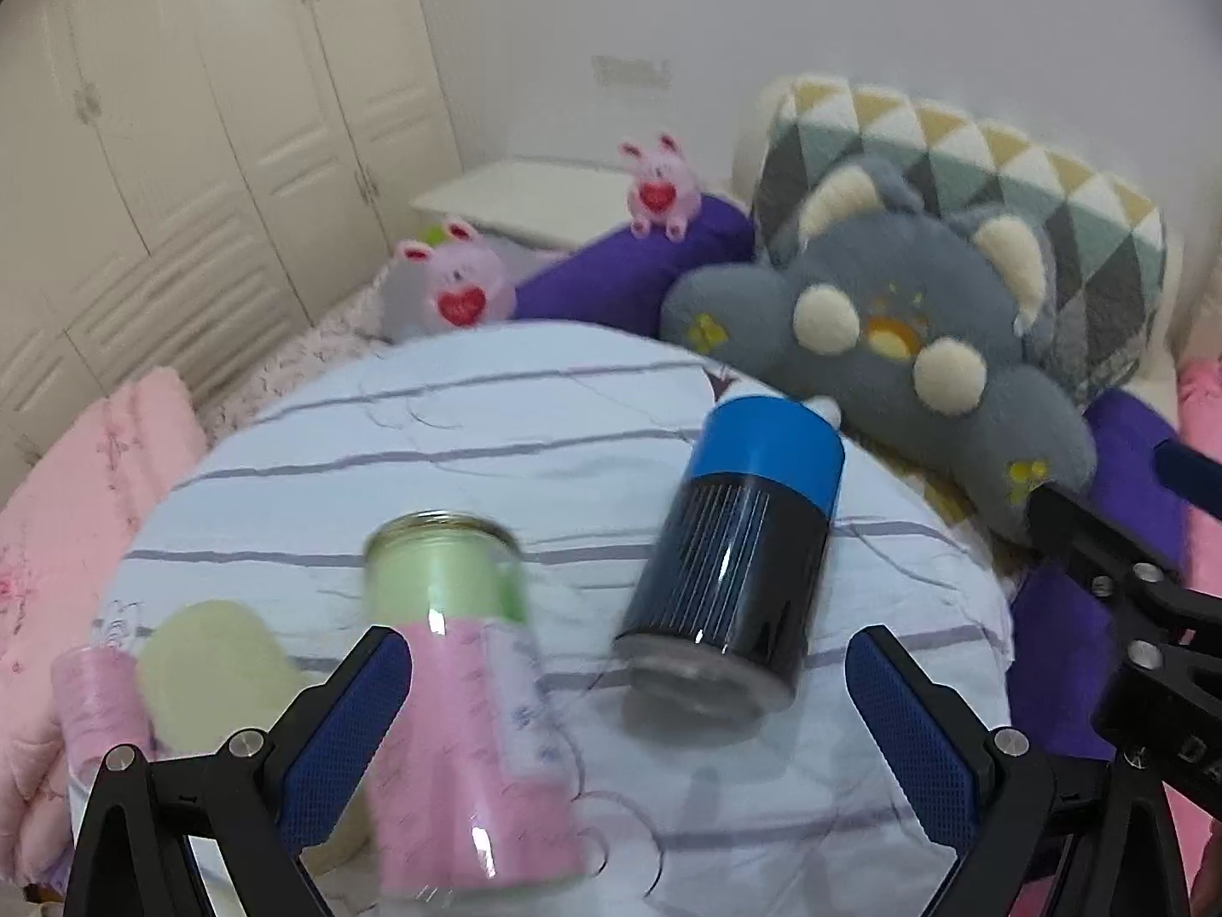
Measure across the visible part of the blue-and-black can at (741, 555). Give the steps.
True size ≈ 5.6 cm
Opposite edges: (664, 525), (816, 584)
Size in pixels = √((816 - 664)² + (584 - 525)²) = 163 px
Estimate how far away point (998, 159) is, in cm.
50.0
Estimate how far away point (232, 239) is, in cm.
123.8
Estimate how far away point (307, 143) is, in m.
1.25
